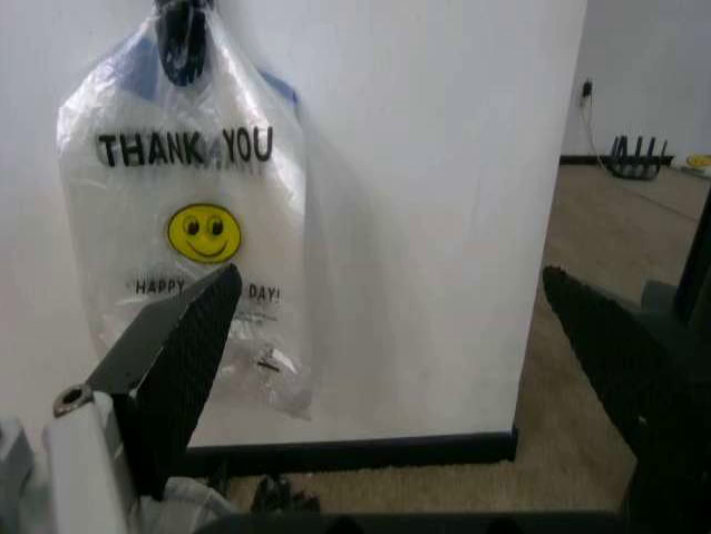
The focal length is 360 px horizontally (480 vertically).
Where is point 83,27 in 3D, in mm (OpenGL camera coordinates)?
(-337, 222, -441)

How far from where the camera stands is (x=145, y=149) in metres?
0.458

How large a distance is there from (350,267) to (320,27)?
252 mm

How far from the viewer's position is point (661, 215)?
1.910m

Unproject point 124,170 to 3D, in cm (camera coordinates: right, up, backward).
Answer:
(-29.6, 9.3, -45.7)

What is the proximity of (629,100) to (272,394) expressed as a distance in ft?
10.058

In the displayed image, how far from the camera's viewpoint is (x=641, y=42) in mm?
2462

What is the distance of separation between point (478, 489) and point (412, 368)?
21.5cm

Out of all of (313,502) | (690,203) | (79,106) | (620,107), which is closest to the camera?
(79,106)

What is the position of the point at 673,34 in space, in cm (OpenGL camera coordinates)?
(215.7, 118.4, -246.1)

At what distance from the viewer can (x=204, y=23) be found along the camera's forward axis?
1.357 feet

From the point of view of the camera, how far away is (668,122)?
258.5 cm

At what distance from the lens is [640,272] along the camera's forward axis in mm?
1382

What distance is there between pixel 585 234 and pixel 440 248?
1.450 meters

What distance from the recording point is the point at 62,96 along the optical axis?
46.2 cm

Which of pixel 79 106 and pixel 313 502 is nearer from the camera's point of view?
pixel 79 106

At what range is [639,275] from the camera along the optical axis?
1360 mm

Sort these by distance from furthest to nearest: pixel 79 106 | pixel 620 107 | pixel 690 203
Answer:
pixel 620 107
pixel 690 203
pixel 79 106

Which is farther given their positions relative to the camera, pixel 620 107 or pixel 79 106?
pixel 620 107

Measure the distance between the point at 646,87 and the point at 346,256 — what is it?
9.826ft

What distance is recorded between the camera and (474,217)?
55.0 centimetres

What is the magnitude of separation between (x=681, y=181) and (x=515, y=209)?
110.68 inches

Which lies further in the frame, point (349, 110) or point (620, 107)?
point (620, 107)
